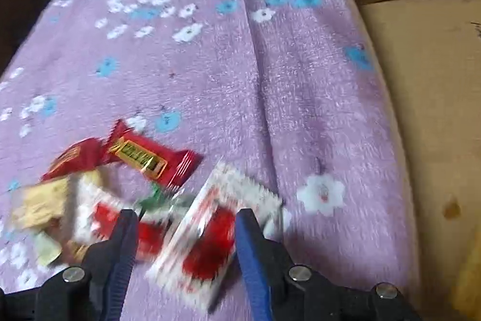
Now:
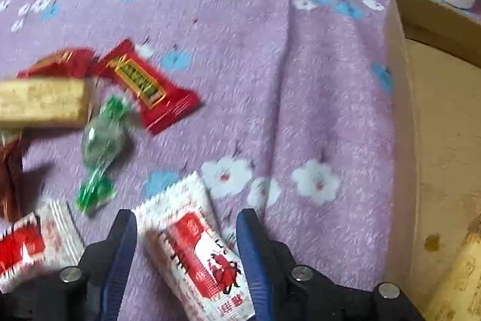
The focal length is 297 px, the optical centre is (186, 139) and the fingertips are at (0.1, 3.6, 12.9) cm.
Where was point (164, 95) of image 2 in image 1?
[165, 164]
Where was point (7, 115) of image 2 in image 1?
[43, 218]
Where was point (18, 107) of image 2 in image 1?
[50, 209]
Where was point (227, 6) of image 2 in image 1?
[195, 48]
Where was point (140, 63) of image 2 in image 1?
[137, 141]
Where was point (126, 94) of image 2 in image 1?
[135, 173]
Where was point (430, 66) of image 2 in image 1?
[401, 21]
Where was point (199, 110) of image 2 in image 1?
[201, 163]
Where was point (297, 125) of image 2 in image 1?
[289, 146]
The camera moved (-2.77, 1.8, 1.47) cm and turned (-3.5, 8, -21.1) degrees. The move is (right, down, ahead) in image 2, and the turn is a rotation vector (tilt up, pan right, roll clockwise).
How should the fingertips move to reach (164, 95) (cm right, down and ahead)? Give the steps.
Same point in image 1: (165, 164)
Lens distortion: small
Without the rotation = (165, 164) rotated by (3.5, -8, 21.1) degrees = (119, 129)
Parallax in x = 119 - 164 = -45 px
Pixels from centre = 119 - 186 = -67 px
Depth = (focal length · move right - pixels from centre · move ahead) / parallax = (297 · (-2.77) - (-67) · 1.47) / (-45) = (-822.69 - (-98.49)) / (-45) = -724.2 / (-45) = 16.1 cm
Right of the camera = (x - centre x) · depth / focal length = (164 - 186) · 16.1 / 297 = -1.2 cm
Down from the camera = (y - centre y) · depth / focal length = (95 - 139) · 16.1 / 297 = -2.4 cm
From the fingertips = (right, down, depth) - fingertips = (-1.2, -2.4, 16.1) - (0.1, 3.6, 12.9) = (-1.3, -6.0, 3.2) cm
Is that point where the fingertips would close? no
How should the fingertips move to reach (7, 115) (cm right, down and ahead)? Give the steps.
Same point in image 1: (43, 218)
Lens distortion: significant, but it mostly cancels in the depth
Without the rotation = (43, 218) rotated by (3.5, -8, 21.1) degrees = (-27, 137)
Parallax in x = -27 - 7 = -34 px
Pixels from centre = -27 - 186 = -213 px
Depth = (focal length · move right - pixels from centre · move ahead) / parallax = (297 · (-2.77) - (-213) · 1.47) / (-34) = (-822.69 - (-313.11)) / (-34) = -509.58 / (-34) = 15.0 cm
Right of the camera ≈ -10.4 cm
Down from the camera ≈ -1.4 cm
From the fingertips = (right, down, depth) - fingertips = (-10.4, -1.4, 15.0) - (0.1, 3.6, 12.9) = (-10.5, -5.0, 2.1) cm
Is that point where the fingertips would close? no
